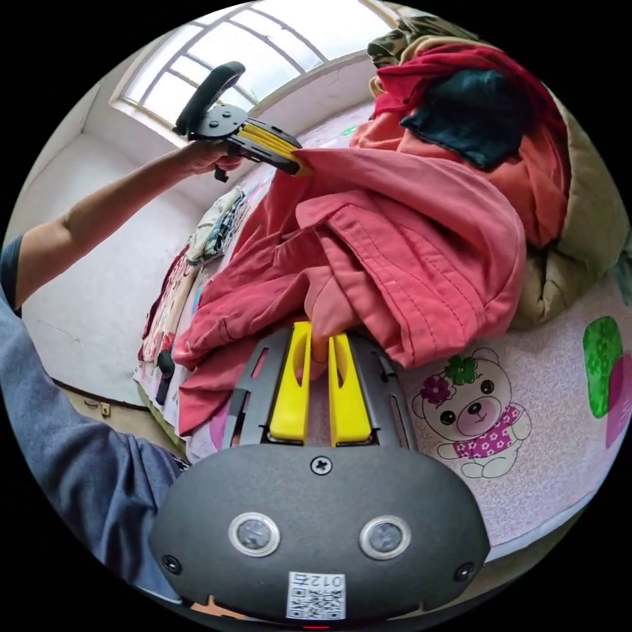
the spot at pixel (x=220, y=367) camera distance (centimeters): 40.4
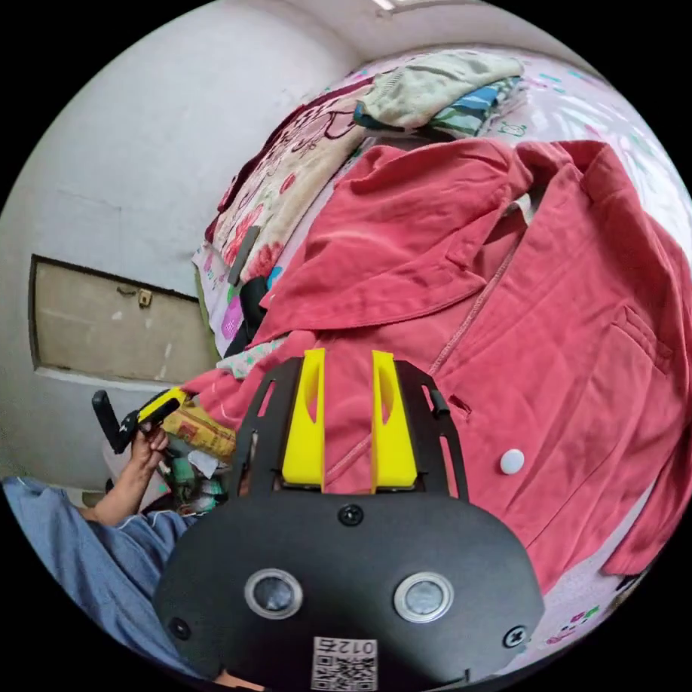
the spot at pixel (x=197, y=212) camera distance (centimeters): 125.0
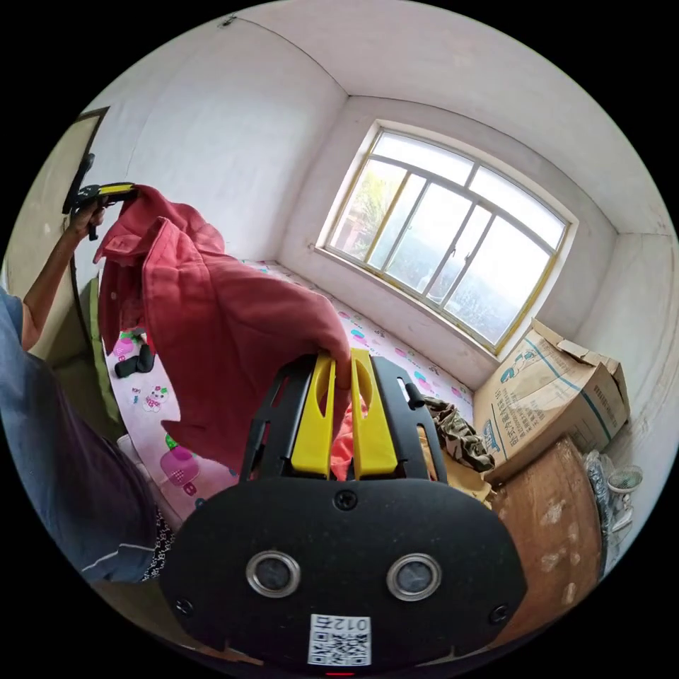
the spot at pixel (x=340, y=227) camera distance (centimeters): 272.4
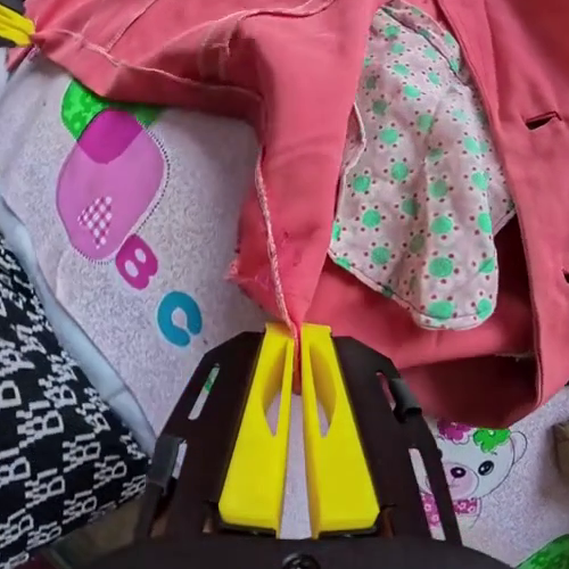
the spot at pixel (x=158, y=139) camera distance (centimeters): 28.3
